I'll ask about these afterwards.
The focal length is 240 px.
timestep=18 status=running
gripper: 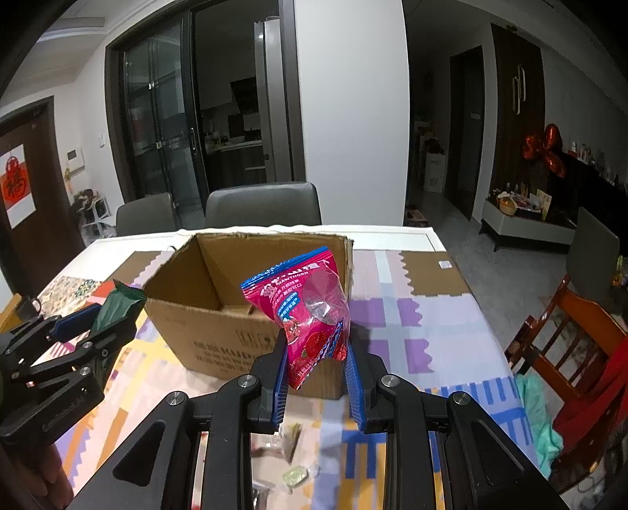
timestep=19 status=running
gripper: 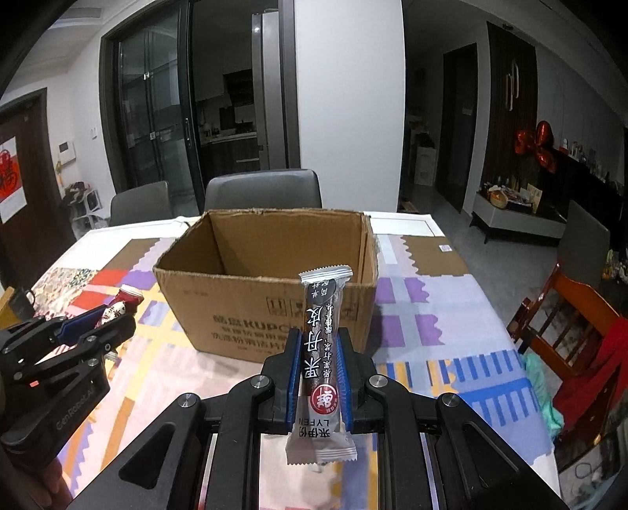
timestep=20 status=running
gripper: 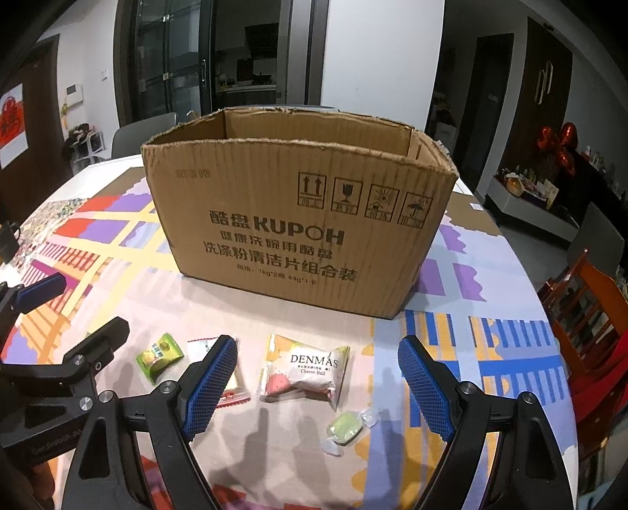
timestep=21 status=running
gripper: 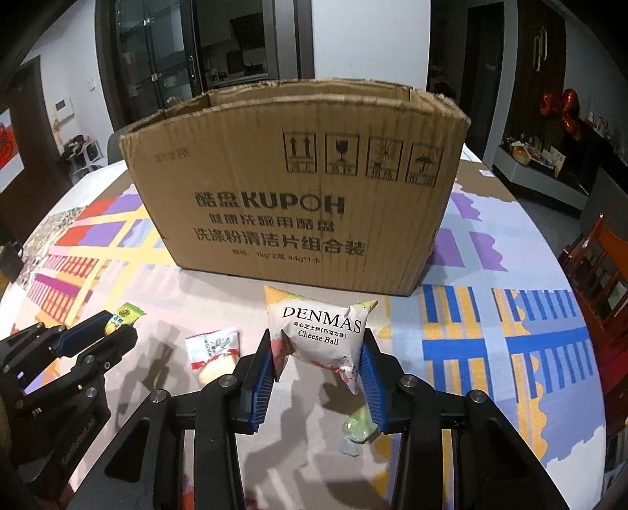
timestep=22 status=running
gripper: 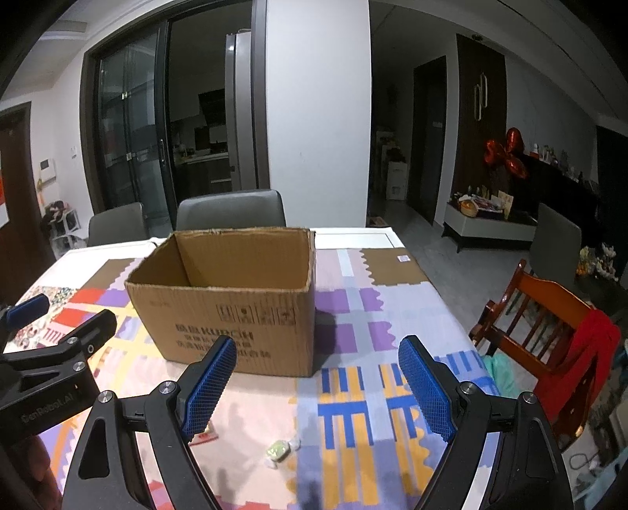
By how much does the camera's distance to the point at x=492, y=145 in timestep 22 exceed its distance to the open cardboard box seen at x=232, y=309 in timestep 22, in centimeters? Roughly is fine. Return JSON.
{"result_cm": 146}

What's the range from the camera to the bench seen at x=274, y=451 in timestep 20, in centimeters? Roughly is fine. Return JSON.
{"result_cm": 14}

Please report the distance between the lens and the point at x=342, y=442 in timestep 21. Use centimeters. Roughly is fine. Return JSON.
{"result_cm": 13}

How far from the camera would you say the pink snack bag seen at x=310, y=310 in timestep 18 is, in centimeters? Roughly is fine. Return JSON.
{"result_cm": 11}

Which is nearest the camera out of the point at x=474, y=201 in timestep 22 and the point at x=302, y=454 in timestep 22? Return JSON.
{"result": "point at x=302, y=454 in timestep 22"}

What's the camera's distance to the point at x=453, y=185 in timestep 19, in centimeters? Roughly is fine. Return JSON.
{"result_cm": 260}

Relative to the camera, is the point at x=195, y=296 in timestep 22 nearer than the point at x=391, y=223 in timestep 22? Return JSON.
{"result": true}

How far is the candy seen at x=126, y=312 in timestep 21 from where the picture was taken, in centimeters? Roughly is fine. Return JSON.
{"result_cm": 14}

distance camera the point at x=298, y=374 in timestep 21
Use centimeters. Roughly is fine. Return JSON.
{"result_cm": 16}

